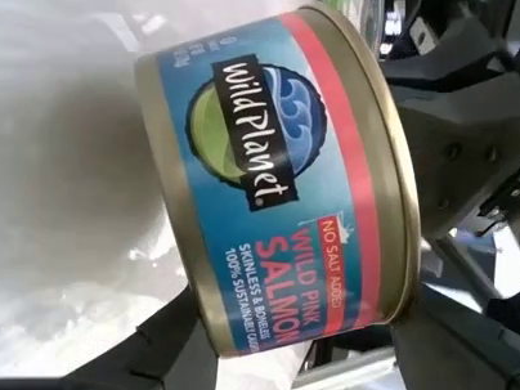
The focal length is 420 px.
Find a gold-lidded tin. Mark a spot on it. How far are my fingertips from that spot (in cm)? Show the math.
Where the fingertips would meet: pixel (303, 298), depth ≈ 11.0 cm
Gold-lidded tin: pixel (279, 144), depth ≈ 7.0 cm
Forward = object depth - fingertip depth = 7.0 - 11.0 = -4.0 cm
Right of the fingertips ≈ -0.8 cm
Down from the fingertips ≈ -3.3 cm
Straight-line distance = sqrt(forward^2 + right^2 + down^2) = sqrt((-4.0)^2 + (-0.8)^2 + (-3.3)^2) = 5.2 cm
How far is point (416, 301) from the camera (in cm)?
8.7
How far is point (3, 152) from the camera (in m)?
0.077
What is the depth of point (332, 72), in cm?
7.4
